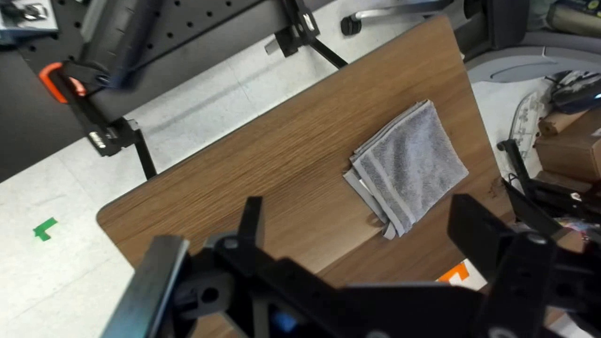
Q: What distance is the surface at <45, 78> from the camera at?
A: The camera is 37.9 cm from the surface at <45, 78>.
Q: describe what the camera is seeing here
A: A wrist or gripper camera looks down past black gripper parts at a brown wood-look tabletop with a grey cloth on it, above a pale tiled floor.
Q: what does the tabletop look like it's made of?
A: It looks like wood or a wood-grain laminate.
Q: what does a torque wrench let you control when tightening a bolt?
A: the tightening torque
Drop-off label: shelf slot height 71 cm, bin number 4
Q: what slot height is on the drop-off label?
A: 71 cm
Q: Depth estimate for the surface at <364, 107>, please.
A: Looks like 61.3 cm.
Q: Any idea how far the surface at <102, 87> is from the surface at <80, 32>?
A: Estimated: 6.3 cm.
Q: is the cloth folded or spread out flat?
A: folded
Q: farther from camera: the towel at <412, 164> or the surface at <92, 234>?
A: the surface at <92, 234>
